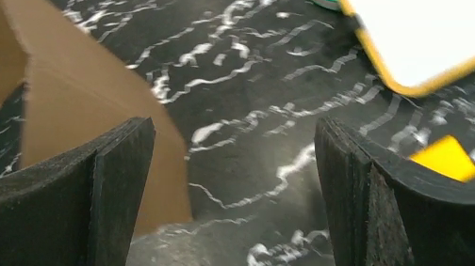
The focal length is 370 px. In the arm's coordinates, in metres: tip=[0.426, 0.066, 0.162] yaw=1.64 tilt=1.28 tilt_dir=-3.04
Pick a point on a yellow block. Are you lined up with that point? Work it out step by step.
Yellow block: at (444, 157)
Spot straight below the gripper: (260, 177)
Offset right in the image ~ 0.131 m
Offset up in the image ~ 0.007 m
Image right, in the arm's axes = (cos(yaw), sin(yaw)) = (cos(1.64), sin(1.64)) = (-0.069, 0.998)
Image up, in the arm's axes = (-sin(yaw), cos(yaw)) = (-0.998, -0.069)
Move = offset right * image right + offset up * image up = 0.131 * (-0.069, 0.998) + 0.007 * (-0.998, -0.069) = (-0.016, 0.130) m
New position = tip + move = (0.426, 0.066) + (-0.016, 0.130) = (0.410, 0.196) m
Distance to move = sqrt((-0.016)**2 + 0.130**2) = 0.131 m
Lined up (within 0.02 m)? 0.131 >= 0.02, so no
